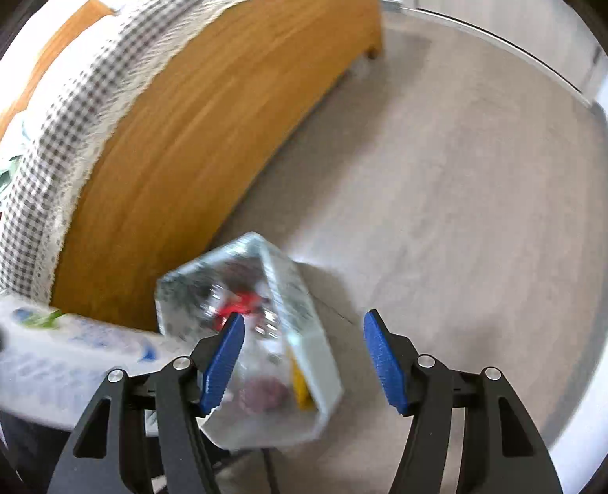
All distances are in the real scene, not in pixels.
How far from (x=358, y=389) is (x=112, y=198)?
1.627 feet

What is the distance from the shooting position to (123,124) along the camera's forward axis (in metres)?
0.21

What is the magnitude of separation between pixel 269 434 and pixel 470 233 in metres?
0.47

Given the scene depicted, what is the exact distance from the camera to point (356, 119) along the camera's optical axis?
514 mm

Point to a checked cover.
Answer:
(71, 111)

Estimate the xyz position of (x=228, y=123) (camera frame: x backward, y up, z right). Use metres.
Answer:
(-0.347, 0.202, -0.124)

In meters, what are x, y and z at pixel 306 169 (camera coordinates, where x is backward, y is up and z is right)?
(-0.516, 0.171, 0.006)

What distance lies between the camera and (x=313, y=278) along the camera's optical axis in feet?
1.48

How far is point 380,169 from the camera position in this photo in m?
0.46

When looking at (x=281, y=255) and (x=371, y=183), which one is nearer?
(x=281, y=255)

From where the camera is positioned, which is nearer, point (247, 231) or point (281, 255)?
point (281, 255)

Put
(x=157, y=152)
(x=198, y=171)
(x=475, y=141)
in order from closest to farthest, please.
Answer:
(x=157, y=152)
(x=198, y=171)
(x=475, y=141)

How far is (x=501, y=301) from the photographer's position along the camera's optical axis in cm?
32.3

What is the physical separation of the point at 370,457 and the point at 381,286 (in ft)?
1.14

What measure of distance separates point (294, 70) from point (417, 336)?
54.0cm

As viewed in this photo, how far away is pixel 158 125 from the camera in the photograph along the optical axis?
249mm

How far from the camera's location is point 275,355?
14.39 inches

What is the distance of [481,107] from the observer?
417mm
